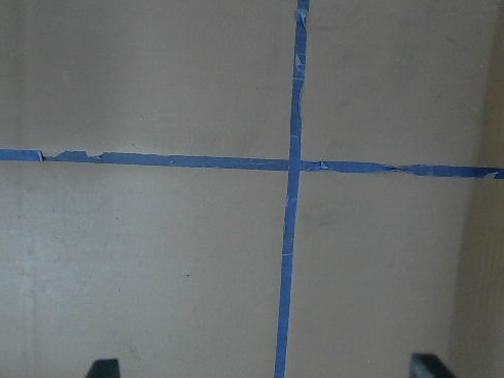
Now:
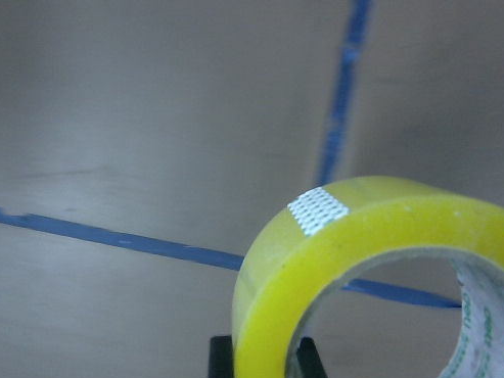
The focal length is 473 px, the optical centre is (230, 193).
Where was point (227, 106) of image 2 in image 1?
[244, 57]
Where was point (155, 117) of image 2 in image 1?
[199, 71]
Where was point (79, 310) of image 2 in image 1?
[159, 217]
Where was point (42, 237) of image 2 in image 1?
[129, 168]
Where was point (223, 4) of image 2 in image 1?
out of view
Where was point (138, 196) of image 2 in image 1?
[193, 127]
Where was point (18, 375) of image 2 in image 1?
[119, 278]
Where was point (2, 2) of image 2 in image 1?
[91, 11]
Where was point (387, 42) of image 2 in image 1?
[337, 1]
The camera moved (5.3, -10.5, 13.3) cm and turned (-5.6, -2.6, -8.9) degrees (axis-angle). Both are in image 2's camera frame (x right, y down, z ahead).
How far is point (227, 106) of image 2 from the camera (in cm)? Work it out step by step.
In image 1: (244, 57)
Lens distortion: small
Without the rotation = (244, 57) rotated by (5.6, 2.6, 8.9) degrees = (292, 11)
Shift in y = 11 − 106 = -95 px
Pixels from centre = 11 − 193 = -182 px
Depth = (focal length × move down − pixels from centre × move ahead) ÷ shift = (473 × (-10.5) − (-182) × 13.3) ÷ (-95) = (-4966.5 − (-2420.6)) ÷ (-95) = -2545.9 ÷ (-95) = 26.8 cm
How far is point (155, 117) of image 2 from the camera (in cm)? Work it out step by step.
In image 1: (199, 71)
Lens distortion: small
Without the rotation = (199, 71) rotated by (5.6, 2.6, 8.9) degrees = (243, 19)
Shift in y = 19 − 117 = -98 px
Pixels from centre = 19 − 193 = -174 px
Depth = (focal length × move down − pixels from centre × move ahead) ÷ shift = (473 × (-10.5) − (-174) × 13.3) ÷ (-98) = (-4966.5 − (-2314.2)) ÷ (-98) = -2652.3 ÷ (-98) = 27.1 cm
